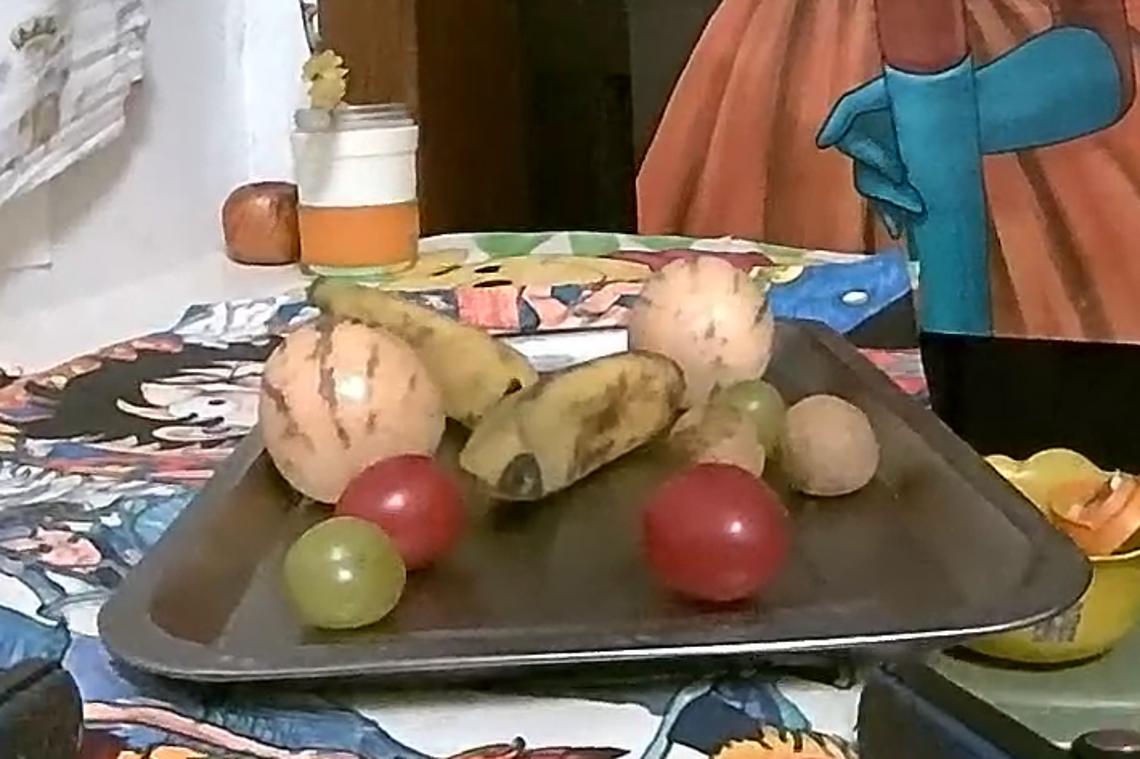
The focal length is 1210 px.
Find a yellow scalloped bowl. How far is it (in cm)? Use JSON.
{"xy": [1066, 466], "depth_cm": 82.5}
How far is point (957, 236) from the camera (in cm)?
91.8
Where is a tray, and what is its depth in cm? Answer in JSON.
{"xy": [933, 560], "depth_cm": 26.3}
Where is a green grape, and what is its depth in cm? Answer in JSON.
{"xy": [344, 575], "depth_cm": 25.2}
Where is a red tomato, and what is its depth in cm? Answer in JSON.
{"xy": [718, 531], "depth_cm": 24.9}
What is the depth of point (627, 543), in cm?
30.2
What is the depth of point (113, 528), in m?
0.317
